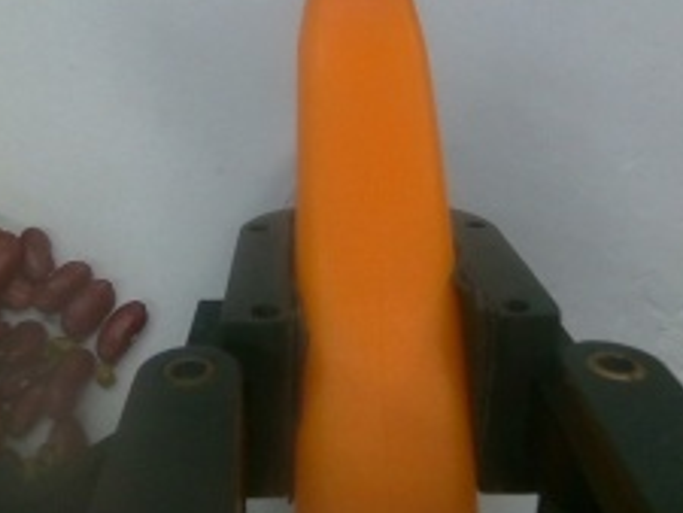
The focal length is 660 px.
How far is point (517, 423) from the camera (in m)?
0.077
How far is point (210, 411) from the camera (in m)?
0.064
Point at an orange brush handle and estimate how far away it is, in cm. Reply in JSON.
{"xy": [387, 505], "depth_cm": 7.1}
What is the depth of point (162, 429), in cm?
6.1
